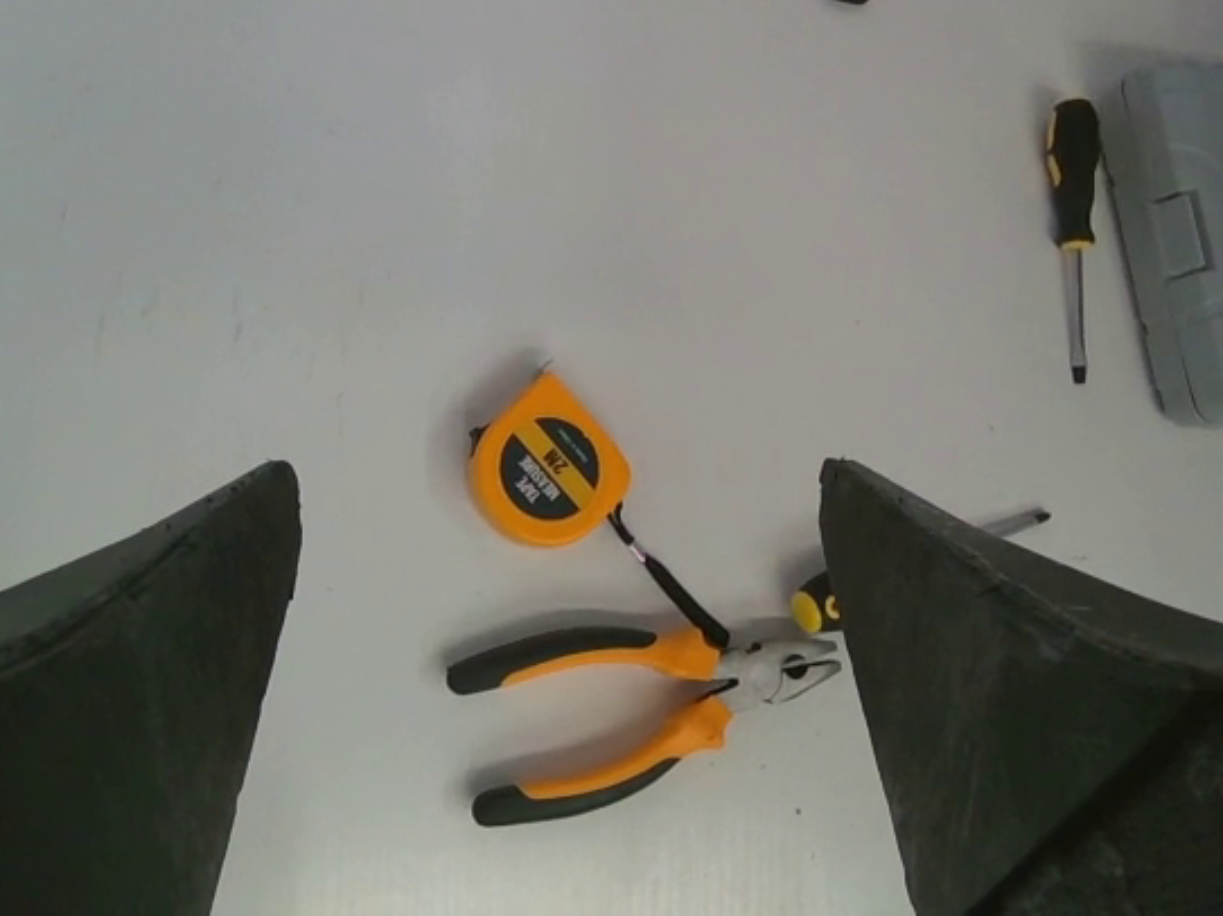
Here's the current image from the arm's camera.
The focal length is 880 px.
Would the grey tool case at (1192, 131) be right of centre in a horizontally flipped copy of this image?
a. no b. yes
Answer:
a
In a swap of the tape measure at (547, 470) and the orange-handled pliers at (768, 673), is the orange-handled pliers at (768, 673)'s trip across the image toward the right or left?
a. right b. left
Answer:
b
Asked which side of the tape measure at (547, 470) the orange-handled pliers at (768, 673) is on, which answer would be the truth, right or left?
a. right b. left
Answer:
a
